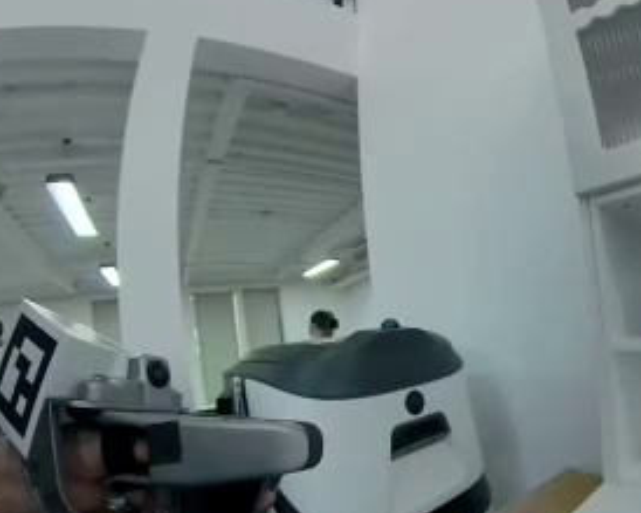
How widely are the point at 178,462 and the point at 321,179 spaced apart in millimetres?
3609

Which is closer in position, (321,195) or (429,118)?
(429,118)

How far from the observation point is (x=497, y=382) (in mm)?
908

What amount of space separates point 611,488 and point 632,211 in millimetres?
505

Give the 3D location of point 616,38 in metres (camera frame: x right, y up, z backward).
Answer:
(0.426, 0.401, -0.425)

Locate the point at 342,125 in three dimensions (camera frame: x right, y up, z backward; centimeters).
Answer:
(12.6, 99.0, -280.8)

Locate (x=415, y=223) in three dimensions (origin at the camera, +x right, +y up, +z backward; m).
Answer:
(0.348, 0.133, -1.355)

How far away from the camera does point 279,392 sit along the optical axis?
0.754 meters

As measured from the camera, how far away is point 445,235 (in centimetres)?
118.3

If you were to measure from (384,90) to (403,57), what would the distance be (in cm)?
17.2

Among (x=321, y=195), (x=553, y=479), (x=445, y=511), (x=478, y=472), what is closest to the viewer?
(x=553, y=479)

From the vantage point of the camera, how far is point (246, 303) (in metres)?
6.028

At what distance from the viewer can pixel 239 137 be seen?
2.912 m

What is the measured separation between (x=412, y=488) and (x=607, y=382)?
1.536 ft

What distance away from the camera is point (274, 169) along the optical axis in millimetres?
3440

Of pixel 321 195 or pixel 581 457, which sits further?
pixel 321 195

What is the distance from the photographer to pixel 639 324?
470mm

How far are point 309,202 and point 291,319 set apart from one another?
2264mm

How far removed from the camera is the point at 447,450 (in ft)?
2.289

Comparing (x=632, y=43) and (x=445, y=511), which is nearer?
(x=632, y=43)

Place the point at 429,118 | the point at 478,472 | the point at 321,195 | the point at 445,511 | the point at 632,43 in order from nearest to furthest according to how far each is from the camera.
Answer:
the point at 632,43 < the point at 445,511 < the point at 478,472 < the point at 429,118 < the point at 321,195

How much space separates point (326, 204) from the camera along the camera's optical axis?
4266 mm

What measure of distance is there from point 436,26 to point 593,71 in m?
1.040
